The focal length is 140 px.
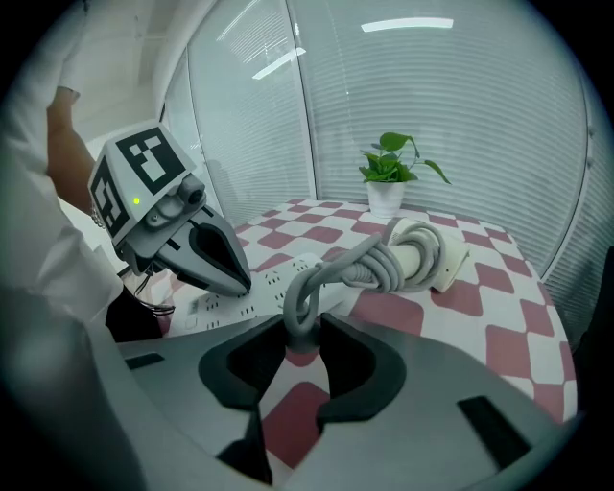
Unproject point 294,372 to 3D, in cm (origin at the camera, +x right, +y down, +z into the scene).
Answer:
(-1.3, 12.6, 11.2)

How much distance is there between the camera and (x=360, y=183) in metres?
0.514

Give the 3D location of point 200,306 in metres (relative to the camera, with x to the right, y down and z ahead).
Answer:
(-0.138, 0.083, 0.154)

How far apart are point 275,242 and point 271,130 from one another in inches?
23.30

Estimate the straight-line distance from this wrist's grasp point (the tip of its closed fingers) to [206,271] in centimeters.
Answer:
9.9

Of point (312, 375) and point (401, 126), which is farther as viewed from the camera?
point (401, 126)

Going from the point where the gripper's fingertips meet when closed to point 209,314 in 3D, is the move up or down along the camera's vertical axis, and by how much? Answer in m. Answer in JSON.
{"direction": "down", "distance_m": 0.033}

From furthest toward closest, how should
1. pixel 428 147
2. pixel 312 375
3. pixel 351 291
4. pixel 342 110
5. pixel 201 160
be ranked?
pixel 201 160 → pixel 342 110 → pixel 428 147 → pixel 351 291 → pixel 312 375

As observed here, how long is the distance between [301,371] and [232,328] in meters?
0.095

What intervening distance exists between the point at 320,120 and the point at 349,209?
1.212 feet

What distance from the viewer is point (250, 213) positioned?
100.9cm

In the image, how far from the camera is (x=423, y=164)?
34.9cm

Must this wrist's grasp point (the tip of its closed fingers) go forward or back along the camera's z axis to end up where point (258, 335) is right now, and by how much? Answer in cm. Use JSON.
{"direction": "back", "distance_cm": 3.9}

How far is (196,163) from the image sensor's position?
115.8cm

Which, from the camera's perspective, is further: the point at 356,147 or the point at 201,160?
the point at 201,160

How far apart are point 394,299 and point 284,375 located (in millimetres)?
156

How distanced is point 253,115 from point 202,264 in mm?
822

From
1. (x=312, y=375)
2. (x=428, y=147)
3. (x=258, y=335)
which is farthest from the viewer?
(x=428, y=147)

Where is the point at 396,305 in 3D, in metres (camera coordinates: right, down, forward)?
(0.113, 0.079, 0.157)

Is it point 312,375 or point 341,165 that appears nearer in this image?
point 312,375

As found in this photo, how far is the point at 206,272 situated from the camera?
127 mm

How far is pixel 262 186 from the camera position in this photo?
80.6 cm

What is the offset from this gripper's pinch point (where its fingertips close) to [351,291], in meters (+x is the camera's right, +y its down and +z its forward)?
(0.066, 0.012, 0.076)

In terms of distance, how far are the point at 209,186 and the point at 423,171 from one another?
158.7cm

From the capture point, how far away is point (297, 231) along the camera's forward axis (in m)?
0.366

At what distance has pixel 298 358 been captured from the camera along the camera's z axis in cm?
12.4

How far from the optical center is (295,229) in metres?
0.379
